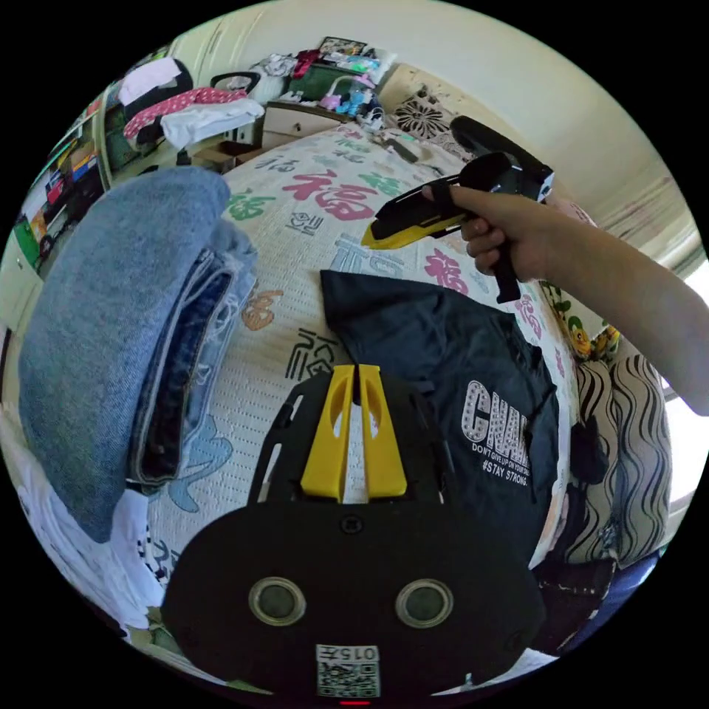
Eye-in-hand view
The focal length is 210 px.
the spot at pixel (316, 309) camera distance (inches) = 10.4
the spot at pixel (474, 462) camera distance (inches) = 11.1
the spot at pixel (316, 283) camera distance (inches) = 10.9
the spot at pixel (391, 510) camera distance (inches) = 1.9
